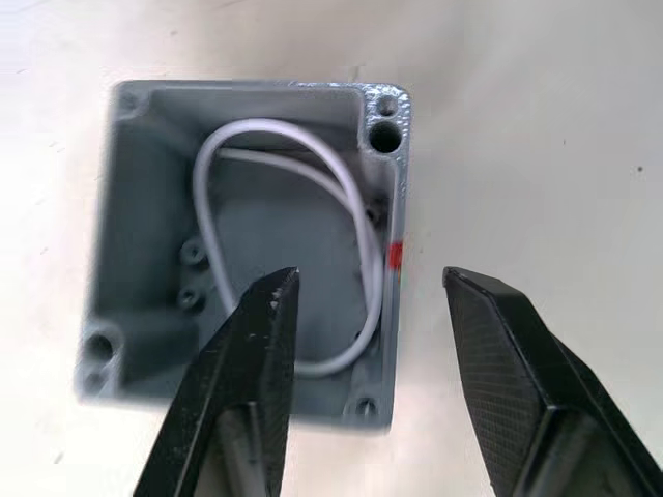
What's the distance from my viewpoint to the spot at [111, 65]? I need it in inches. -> Looks like 6.1 inches.
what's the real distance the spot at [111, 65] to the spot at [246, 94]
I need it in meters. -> Roughly 0.093 meters in a straight line.
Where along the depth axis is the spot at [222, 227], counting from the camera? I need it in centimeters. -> I'd say 12.6 centimeters.
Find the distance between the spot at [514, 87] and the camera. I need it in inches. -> 5.3 inches or so.
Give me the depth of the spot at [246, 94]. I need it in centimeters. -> Maybe 9.6 centimeters.
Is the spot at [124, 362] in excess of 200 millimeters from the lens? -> no
